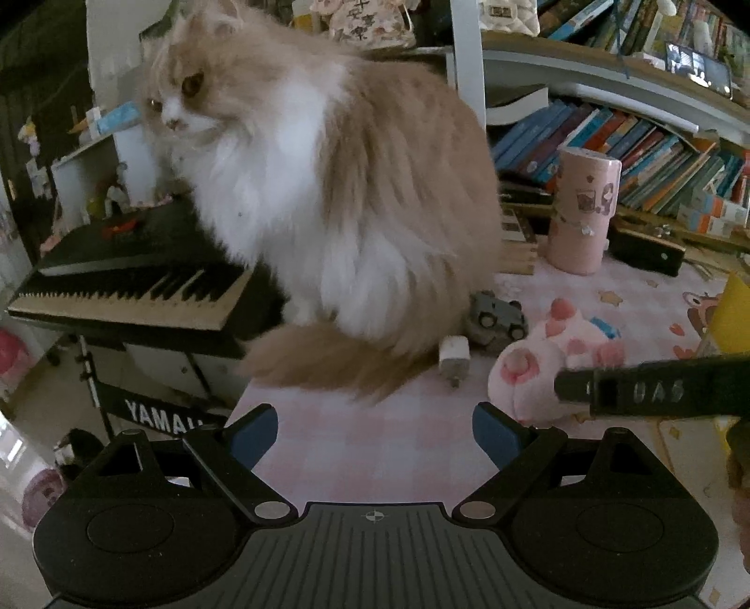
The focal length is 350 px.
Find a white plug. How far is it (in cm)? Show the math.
Position in the image: (454, 357)
Edge pixels: (454, 335), (454, 387)
Span in pixels = 387 - 335 = 52 px
Real span ≈ 4.4 cm
Depth = focal length * real span / span in pixels = 350 * 4.4 / 52 = 29.6 cm
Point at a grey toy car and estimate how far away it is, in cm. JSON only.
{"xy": [496, 317], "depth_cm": 28.8}
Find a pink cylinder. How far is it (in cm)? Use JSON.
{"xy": [583, 210], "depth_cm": 36.4}
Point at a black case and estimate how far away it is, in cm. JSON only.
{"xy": [647, 250], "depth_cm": 40.2}
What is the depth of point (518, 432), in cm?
10.3
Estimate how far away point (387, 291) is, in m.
0.259
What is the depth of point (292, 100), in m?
0.193
